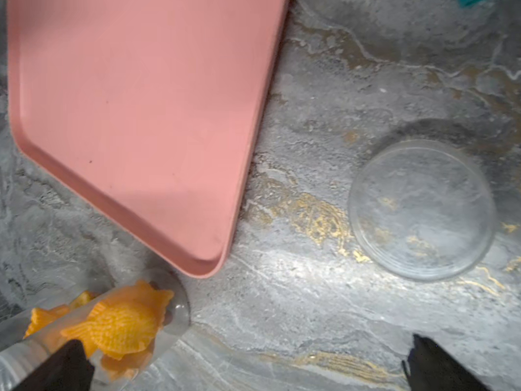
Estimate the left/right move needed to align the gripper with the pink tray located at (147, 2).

Should be 80 millimeters left.

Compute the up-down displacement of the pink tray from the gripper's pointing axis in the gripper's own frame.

Move 84 millimeters up.

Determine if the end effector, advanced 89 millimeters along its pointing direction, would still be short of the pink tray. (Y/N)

Y

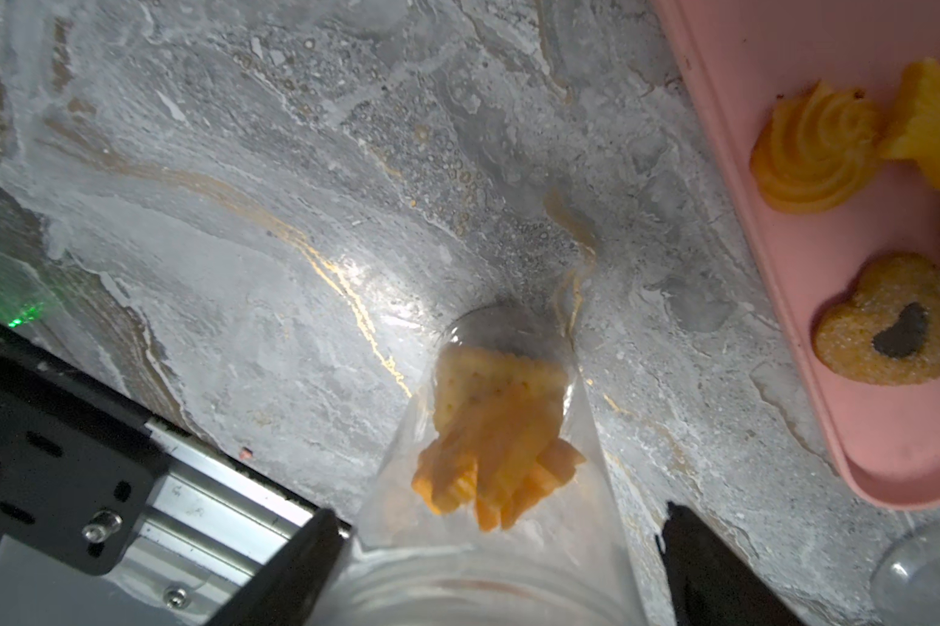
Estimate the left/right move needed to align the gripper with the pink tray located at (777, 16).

Should be 87 millimeters right.

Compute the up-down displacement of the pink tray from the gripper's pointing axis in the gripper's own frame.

Move 106 millimeters up.

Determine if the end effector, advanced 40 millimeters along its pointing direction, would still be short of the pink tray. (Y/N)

Y

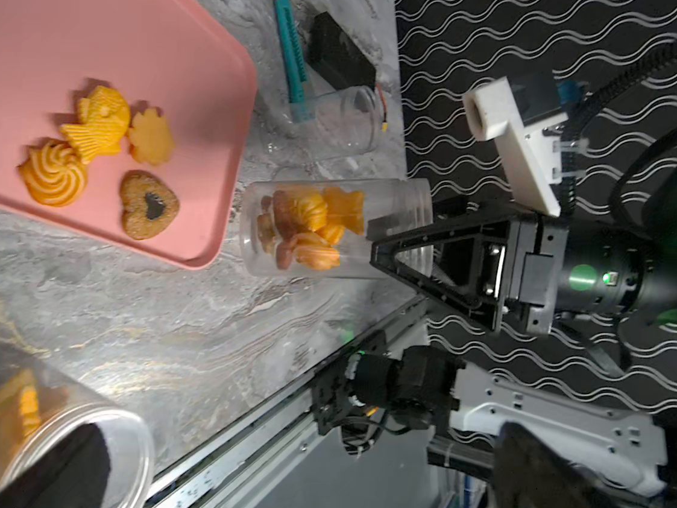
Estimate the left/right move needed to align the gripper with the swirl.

Should be 164 millimeters left.

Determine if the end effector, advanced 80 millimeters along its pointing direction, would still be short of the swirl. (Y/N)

Y

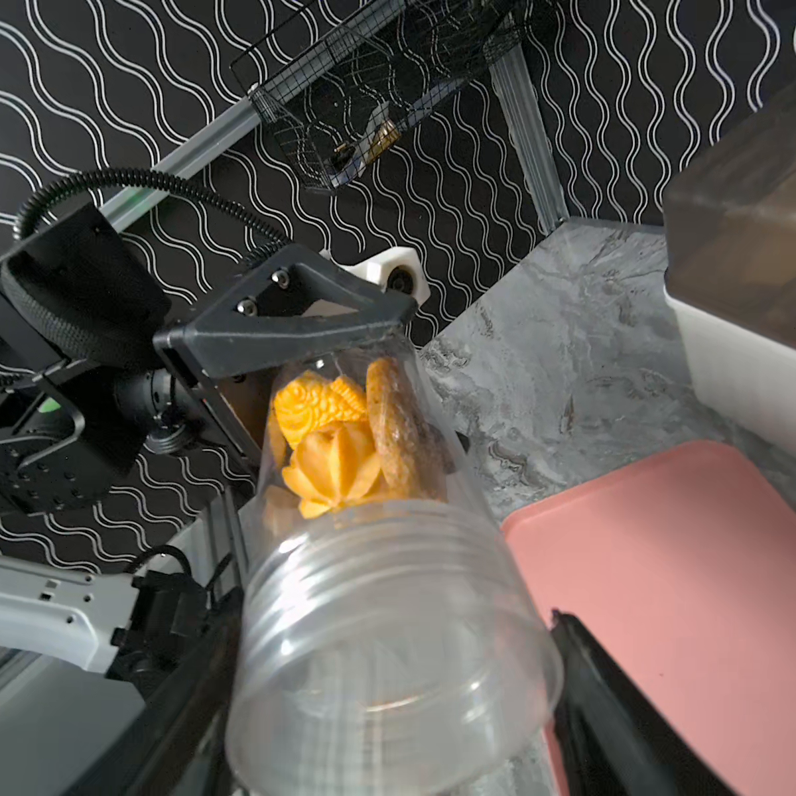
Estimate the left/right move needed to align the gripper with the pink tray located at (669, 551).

Should be 214 millimeters right.

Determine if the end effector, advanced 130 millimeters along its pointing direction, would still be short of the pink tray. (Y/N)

Y

